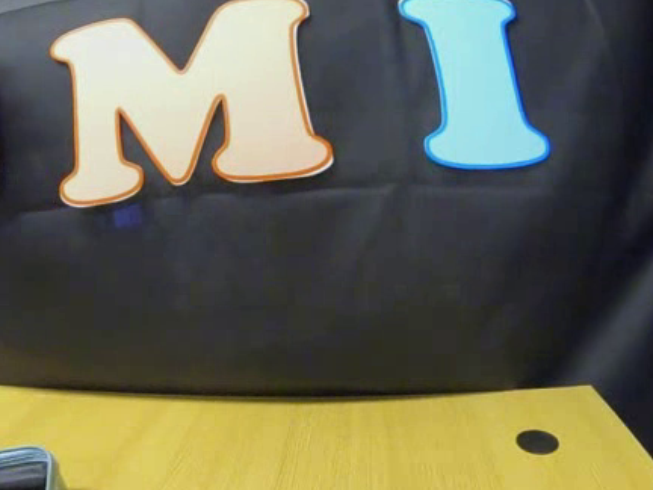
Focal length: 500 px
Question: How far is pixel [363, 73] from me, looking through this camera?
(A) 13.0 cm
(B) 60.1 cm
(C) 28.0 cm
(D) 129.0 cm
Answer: (B) 60.1 cm

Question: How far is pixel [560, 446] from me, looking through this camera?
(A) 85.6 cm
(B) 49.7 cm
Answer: (B) 49.7 cm

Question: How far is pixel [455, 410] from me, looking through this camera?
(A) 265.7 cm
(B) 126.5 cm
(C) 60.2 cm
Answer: (C) 60.2 cm

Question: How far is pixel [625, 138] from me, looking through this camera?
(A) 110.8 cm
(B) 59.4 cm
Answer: (B) 59.4 cm

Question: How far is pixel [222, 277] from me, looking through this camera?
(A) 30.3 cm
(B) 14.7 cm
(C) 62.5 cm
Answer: (C) 62.5 cm

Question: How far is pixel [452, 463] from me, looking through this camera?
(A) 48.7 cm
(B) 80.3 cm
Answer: (A) 48.7 cm

